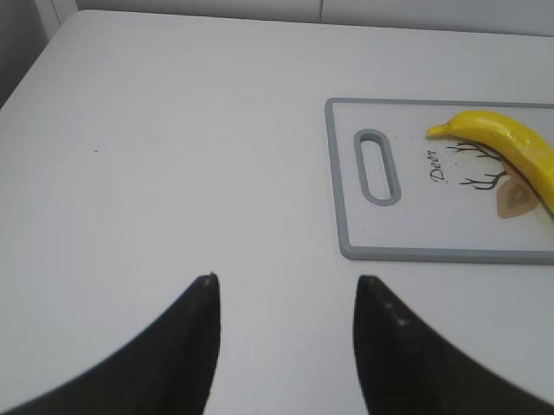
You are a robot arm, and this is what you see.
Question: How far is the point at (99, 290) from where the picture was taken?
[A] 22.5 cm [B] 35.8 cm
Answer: B

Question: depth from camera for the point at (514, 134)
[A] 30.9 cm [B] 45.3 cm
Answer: B

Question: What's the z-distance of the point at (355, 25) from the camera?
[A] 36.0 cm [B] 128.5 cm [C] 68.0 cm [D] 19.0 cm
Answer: C

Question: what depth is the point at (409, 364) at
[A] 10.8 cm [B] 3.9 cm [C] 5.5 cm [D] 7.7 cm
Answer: D

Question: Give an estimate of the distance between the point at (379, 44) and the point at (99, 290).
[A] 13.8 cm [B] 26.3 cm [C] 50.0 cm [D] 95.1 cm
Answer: C

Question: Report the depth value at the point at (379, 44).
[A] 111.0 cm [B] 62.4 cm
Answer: B

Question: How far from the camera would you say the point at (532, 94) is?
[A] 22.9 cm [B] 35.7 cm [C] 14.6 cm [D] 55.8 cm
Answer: D

